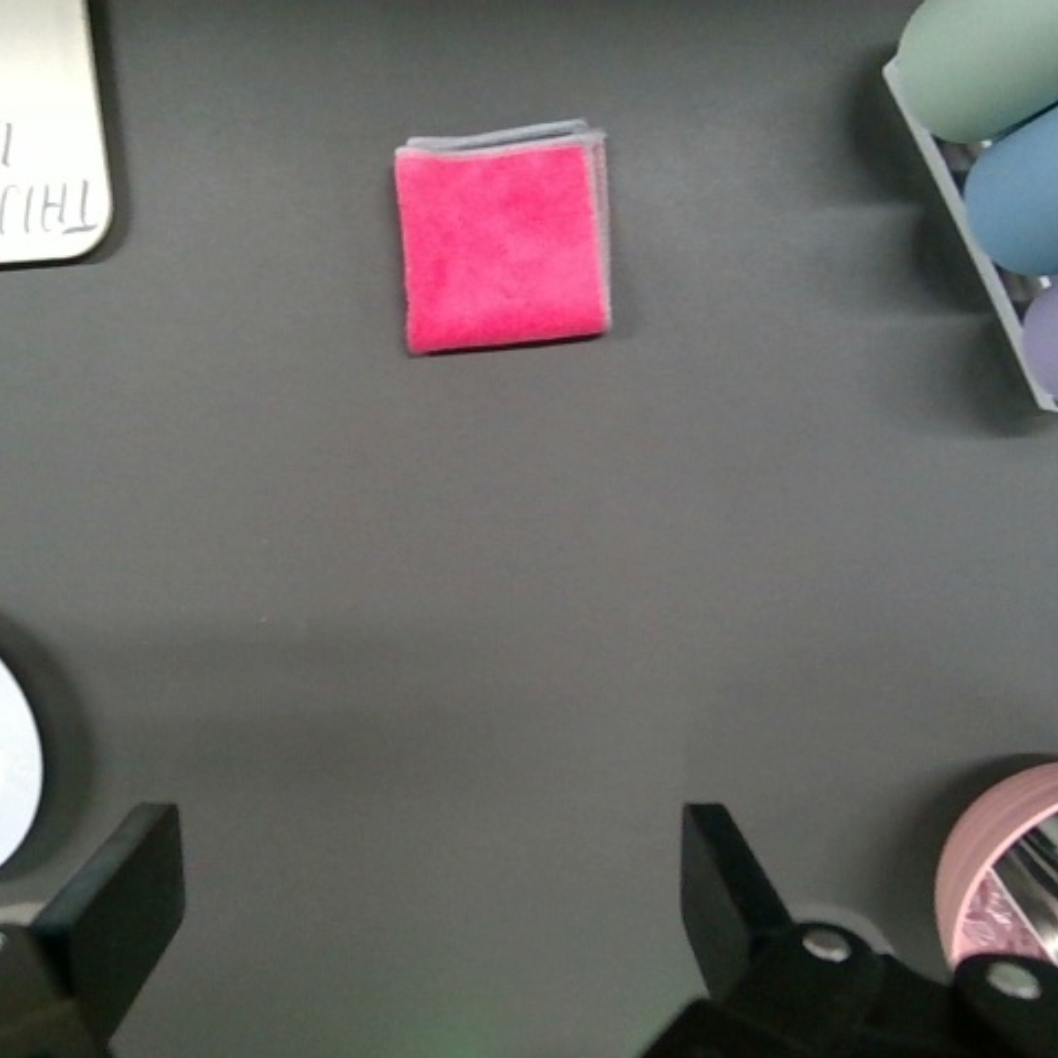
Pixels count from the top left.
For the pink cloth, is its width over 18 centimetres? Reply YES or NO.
NO.
